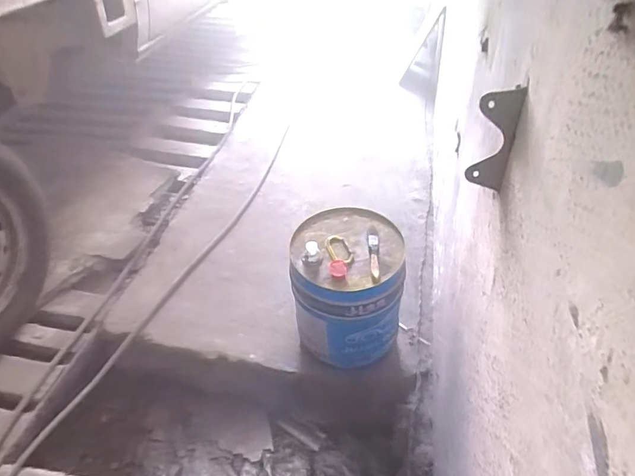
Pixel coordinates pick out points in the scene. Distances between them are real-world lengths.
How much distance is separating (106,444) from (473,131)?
124.4cm

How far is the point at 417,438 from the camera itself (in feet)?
3.33

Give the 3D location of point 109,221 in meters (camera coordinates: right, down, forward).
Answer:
(-0.713, -0.058, 1.533)

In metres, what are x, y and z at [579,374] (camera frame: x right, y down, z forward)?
(0.185, 0.097, 0.316)

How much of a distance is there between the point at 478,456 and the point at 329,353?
565 mm

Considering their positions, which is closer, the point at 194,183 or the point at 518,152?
the point at 518,152

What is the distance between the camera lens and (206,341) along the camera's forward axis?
1.22 meters

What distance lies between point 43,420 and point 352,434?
795 mm

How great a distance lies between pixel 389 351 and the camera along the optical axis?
1154 millimetres

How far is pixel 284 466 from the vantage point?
1.17 meters

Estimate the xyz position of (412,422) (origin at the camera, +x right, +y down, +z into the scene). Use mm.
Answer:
(219, 425, 1027)

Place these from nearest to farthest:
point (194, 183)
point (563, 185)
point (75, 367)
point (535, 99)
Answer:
point (563, 185), point (535, 99), point (75, 367), point (194, 183)

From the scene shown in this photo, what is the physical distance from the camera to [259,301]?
4.399 feet

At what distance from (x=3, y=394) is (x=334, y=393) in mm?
853

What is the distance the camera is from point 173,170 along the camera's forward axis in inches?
69.94

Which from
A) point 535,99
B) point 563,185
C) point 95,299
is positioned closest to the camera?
point 563,185

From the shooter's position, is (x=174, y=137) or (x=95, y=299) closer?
(x=95, y=299)

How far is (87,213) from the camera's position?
1520 millimetres

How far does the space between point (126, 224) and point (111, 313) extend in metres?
0.34

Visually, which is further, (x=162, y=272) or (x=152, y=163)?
(x=152, y=163)

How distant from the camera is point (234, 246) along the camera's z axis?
1517mm

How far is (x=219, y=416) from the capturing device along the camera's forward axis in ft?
4.24

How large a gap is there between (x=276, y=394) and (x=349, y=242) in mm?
504
